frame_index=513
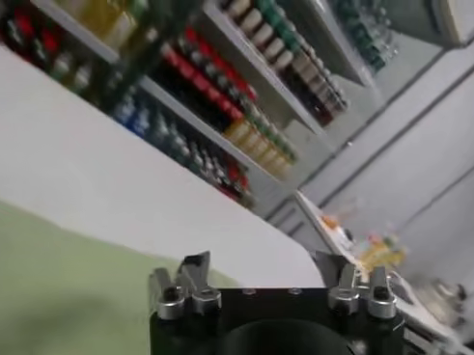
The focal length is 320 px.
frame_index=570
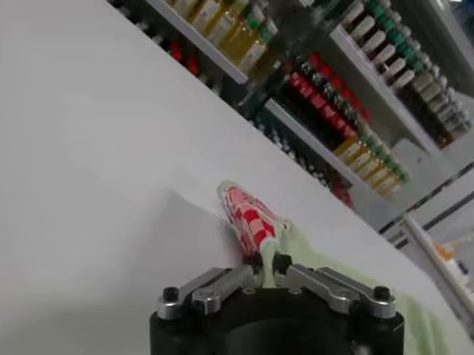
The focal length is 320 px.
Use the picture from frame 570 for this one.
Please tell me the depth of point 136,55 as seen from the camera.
0.41 m
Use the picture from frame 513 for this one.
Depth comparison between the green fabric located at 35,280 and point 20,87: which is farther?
Point 20,87
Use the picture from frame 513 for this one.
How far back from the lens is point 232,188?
1.61 m
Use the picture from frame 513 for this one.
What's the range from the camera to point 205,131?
1.39 m
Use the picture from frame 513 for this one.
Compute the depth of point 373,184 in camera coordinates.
2.85 m
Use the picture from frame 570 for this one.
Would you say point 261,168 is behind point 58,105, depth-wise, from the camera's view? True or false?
True
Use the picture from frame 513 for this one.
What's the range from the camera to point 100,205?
0.35 m
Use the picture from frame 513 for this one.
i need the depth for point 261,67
1.33 m
